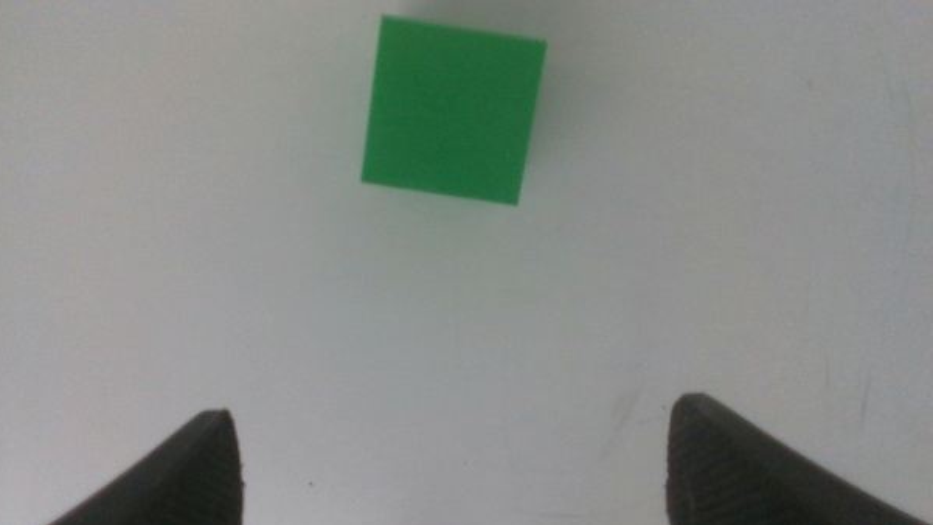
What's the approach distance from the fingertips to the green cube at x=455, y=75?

Along the gripper's pointing direction, the green cube at x=455, y=75 lies ahead of the fingertips by 11.1 centimeters.

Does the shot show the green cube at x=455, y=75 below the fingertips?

No.

